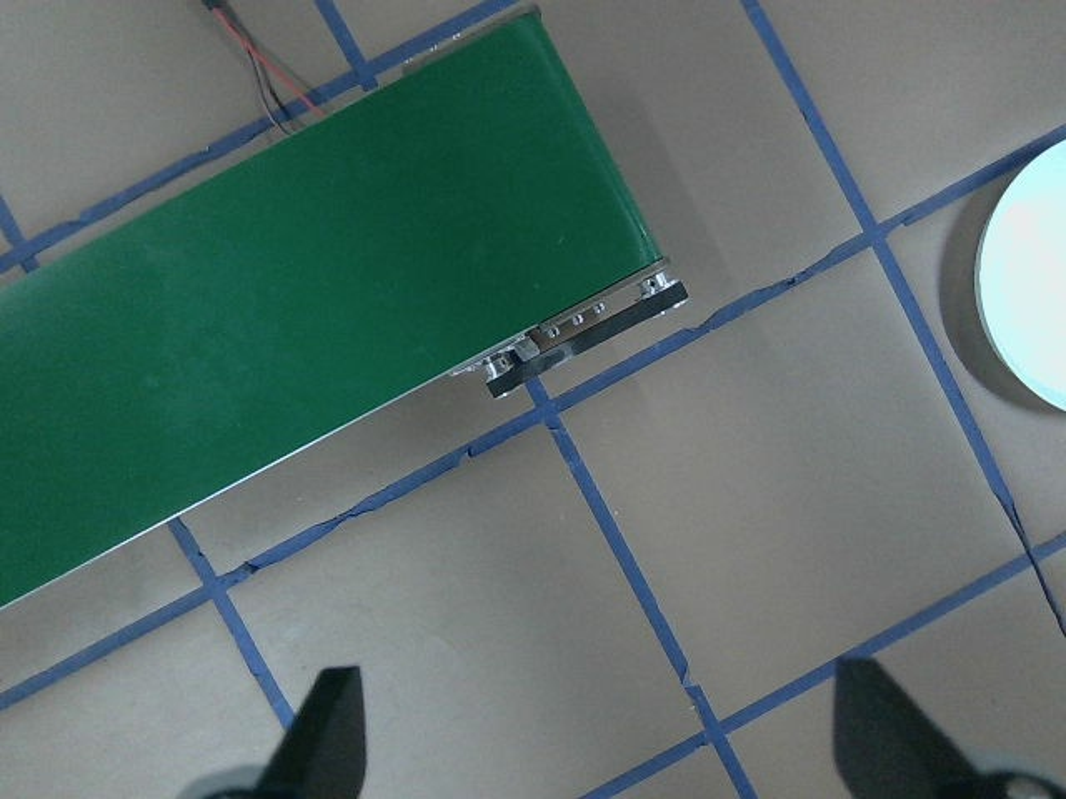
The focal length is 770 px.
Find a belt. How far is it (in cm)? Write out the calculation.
Pixel: (282, 317)
Endpoints: (207, 181), (333, 429)
Size in the image = sqrt((333 - 207)^2 + (429 - 181)^2) = 278 px
Real size ≈ 13.9 cm
Depth = focal length * real size / size in the image = 770 * 13.9 / 278 = 38.5 cm
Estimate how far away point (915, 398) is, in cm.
49.6
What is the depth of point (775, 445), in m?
0.490
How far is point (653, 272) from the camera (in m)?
0.408
